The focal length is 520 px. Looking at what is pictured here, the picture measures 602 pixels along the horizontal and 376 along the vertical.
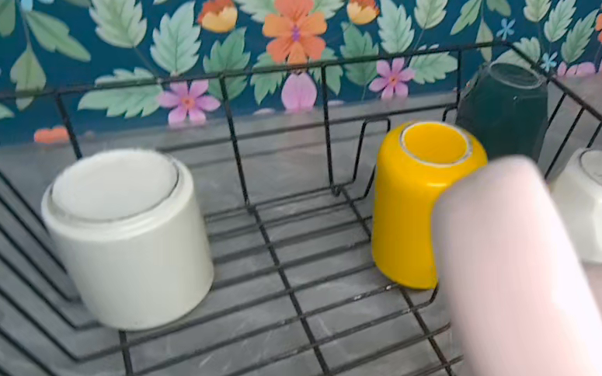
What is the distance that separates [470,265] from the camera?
6.0cm

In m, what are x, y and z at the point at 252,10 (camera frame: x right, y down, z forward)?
(-0.040, -0.174, 0.607)

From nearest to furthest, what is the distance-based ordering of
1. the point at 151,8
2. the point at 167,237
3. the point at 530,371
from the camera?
the point at 530,371, the point at 167,237, the point at 151,8

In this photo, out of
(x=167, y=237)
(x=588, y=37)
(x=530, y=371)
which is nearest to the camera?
(x=530, y=371)

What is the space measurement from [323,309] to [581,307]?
35.9cm

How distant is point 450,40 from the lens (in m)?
0.678

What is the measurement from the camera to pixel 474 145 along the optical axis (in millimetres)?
351

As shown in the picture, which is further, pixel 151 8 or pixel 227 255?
pixel 151 8

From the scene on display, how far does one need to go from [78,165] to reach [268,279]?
5.74 inches

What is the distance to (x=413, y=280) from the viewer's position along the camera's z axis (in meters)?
0.390

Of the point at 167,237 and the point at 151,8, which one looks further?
the point at 151,8

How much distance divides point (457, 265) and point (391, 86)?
65.4 cm

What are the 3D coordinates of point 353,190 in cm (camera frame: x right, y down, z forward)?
(5.5, 0.3, 52.2)

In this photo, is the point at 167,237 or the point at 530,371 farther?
the point at 167,237

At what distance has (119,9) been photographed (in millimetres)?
583

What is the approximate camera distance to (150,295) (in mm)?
372

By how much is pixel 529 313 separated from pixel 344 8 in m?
0.607

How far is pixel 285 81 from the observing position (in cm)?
65.8

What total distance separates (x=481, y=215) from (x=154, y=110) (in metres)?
0.609

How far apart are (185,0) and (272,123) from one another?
13.6 centimetres

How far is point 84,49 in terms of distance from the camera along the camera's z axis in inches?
23.43

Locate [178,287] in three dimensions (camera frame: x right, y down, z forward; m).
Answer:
(-0.074, 0.063, 0.377)

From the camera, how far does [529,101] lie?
0.387 m
